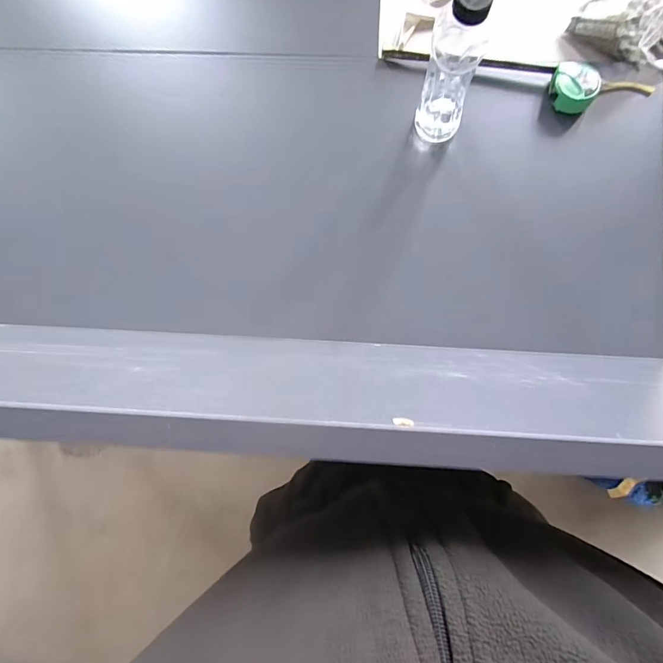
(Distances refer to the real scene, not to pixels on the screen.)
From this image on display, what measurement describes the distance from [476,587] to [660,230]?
65.1 centimetres

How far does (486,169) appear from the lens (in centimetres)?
66.1

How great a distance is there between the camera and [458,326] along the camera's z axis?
28.31 inches

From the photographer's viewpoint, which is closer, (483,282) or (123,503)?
(483,282)

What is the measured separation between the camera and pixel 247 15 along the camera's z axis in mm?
810

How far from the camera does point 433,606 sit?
189 mm

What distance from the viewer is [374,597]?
0.645ft

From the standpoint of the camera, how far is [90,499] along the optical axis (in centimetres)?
148.7

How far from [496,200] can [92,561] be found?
1687 mm

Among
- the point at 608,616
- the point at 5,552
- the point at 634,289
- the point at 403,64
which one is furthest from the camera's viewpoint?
the point at 5,552

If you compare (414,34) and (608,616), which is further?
(414,34)

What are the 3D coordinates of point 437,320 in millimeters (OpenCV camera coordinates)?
(189, -19, 720)

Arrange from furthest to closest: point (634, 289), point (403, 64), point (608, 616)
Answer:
point (403, 64) > point (634, 289) > point (608, 616)

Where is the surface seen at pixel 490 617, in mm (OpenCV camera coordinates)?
(74, 132, 183)

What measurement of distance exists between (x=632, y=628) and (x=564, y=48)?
83.1cm

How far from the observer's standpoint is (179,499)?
143.2 cm

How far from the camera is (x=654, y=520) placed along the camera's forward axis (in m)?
1.337

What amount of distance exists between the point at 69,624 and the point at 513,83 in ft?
6.365

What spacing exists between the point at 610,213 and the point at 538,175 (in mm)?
122

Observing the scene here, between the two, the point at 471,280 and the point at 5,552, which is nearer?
the point at 471,280

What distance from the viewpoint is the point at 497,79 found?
660 millimetres

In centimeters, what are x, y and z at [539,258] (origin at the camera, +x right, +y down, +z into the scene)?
(34.6, -11.9, 67.0)

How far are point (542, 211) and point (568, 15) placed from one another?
0.339 metres
